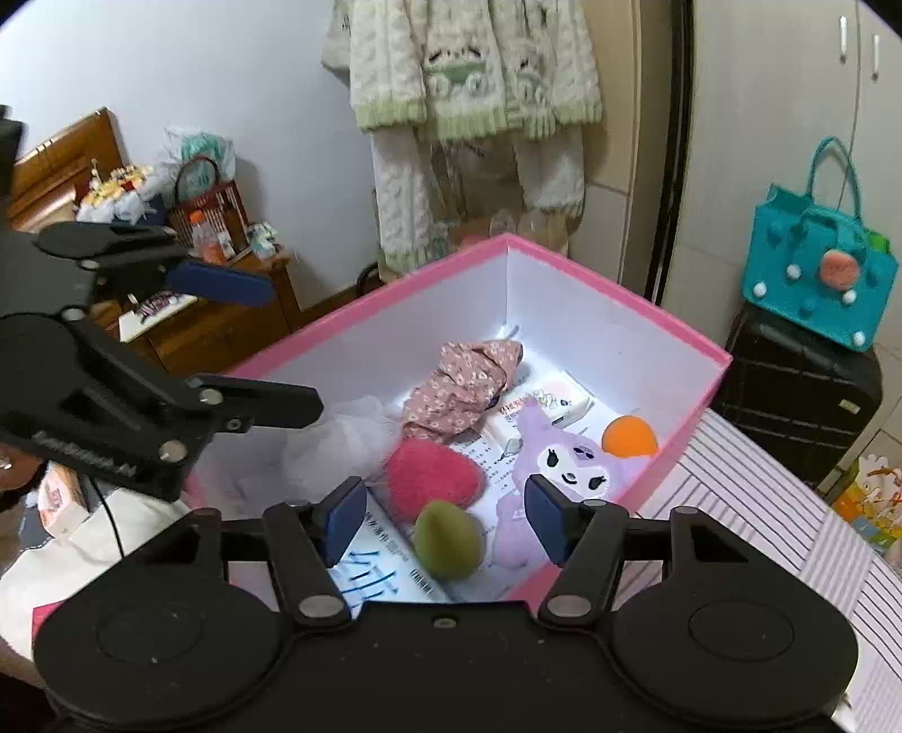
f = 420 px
How much is the width of the green egg-shaped sponge at (x=446, y=533)? Measure in cm.
Approximately 4.0 centimetres.
Tell which is farther away: the orange ball at (x=627, y=436) or the green egg-shaped sponge at (x=446, y=533).
The orange ball.
